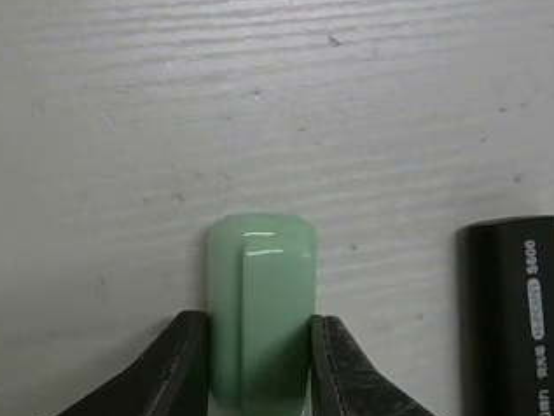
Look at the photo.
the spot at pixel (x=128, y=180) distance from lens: 14.8 centimetres
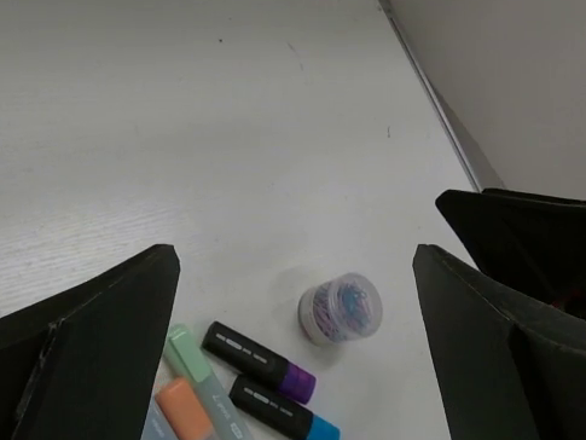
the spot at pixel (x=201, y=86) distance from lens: 47.4 centimetres
